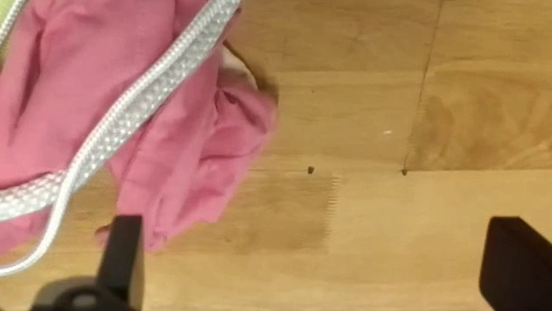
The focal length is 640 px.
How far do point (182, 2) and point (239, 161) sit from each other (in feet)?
0.444

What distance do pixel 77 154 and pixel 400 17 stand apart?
21.9cm

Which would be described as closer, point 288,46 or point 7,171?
point 7,171

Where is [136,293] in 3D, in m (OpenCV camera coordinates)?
(-0.030, 0.030, 0.136)

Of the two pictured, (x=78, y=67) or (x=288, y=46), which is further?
(x=288, y=46)

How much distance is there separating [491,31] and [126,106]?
9.56 inches

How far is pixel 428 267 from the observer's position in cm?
51.6

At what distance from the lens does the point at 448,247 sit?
50.6 cm

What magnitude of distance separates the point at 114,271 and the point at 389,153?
0.342 m

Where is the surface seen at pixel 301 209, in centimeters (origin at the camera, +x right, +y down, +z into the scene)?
(1.8, 3.9, 46.7)

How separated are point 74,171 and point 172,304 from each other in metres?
0.268

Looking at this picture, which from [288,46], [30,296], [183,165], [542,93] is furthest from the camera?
[30,296]

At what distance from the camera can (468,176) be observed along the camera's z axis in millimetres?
469

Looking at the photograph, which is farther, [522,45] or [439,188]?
[439,188]

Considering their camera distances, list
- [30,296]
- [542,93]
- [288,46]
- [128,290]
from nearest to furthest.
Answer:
[128,290] → [288,46] → [542,93] → [30,296]

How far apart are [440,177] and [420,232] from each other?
5.2 centimetres

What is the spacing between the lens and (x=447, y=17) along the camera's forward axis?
39.7 centimetres

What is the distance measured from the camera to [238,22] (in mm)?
379

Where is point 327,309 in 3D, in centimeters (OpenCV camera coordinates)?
(4.0, 12.7, 53.3)

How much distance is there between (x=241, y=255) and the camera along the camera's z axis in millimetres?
486

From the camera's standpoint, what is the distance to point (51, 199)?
0.268 metres

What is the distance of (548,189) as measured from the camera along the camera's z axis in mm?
484

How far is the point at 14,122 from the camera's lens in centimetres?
26.2
